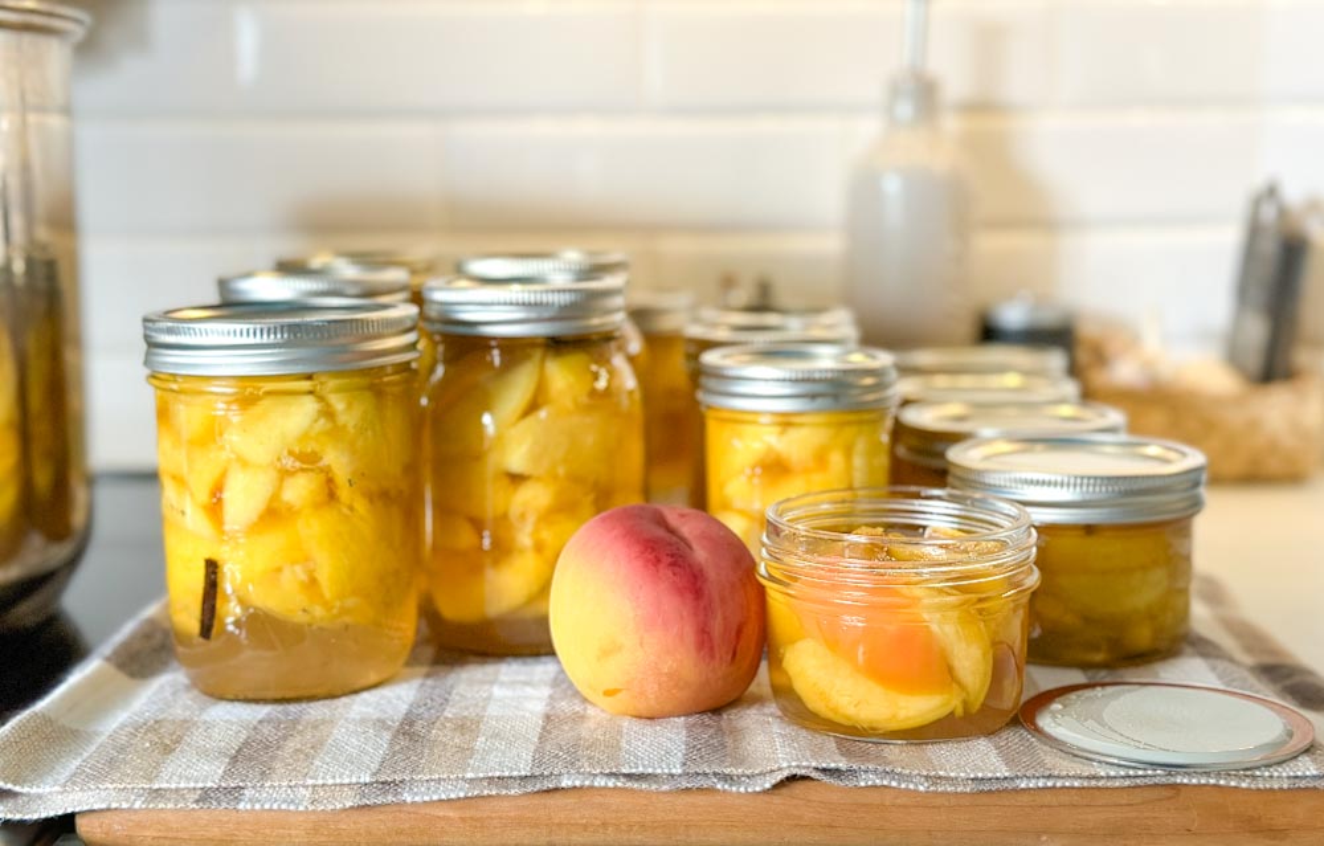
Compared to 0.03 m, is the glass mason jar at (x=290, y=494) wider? Yes
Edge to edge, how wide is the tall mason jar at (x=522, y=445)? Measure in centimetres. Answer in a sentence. The true width of the tall mason jar at (x=522, y=445) is 7 cm.
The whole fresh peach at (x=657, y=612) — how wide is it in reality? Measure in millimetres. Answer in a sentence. Edge to edge, the whole fresh peach at (x=657, y=612) spans 71 mm.
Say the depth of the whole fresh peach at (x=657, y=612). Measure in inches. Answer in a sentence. In this image, the depth of the whole fresh peach at (x=657, y=612) is roughly 26 in.
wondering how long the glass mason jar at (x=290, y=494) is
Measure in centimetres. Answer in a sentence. Lengthwise, the glass mason jar at (x=290, y=494) comes in at around 12 cm.
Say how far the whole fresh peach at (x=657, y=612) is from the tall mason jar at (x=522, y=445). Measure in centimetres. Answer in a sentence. The 3D distance between the whole fresh peach at (x=657, y=612) and the tall mason jar at (x=522, y=445) comes to 9 cm.
